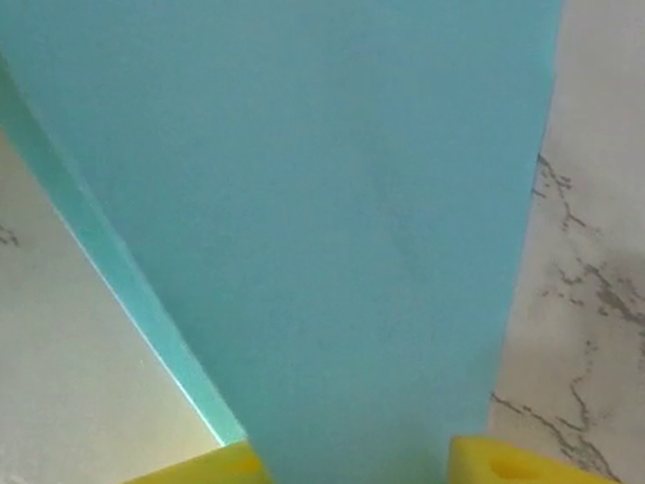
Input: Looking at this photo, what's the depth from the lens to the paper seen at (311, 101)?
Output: Around 0.089 m.
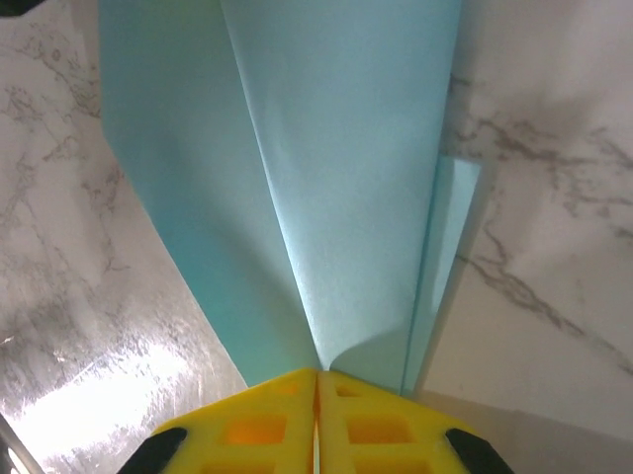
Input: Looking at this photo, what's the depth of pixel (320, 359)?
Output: Around 0.094 m.
